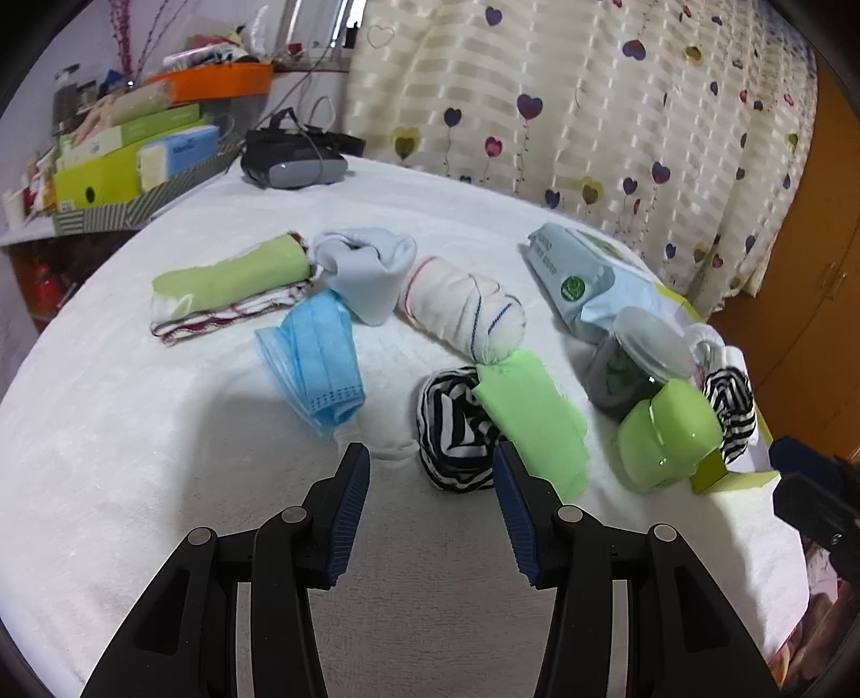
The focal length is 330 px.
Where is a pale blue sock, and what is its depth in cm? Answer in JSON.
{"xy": [366, 274], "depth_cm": 15.3}
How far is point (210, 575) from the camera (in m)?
0.05
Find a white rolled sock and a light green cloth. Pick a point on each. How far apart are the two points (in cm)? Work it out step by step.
White rolled sock: pixel (463, 306), depth ≈ 18.5 cm
Light green cloth: pixel (530, 419), depth ≈ 14.4 cm
Offset across the image ≈ 6.3 cm
Depth offset = 18.5 - 14.4 = 4.1 cm
Total distance = √(offset across the image² + depth offset²) = √(6.3² + 4.1²) = 7.5 cm
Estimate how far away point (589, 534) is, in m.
0.07
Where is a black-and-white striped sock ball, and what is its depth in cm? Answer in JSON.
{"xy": [454, 435], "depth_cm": 14.1}
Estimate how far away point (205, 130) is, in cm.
31.7
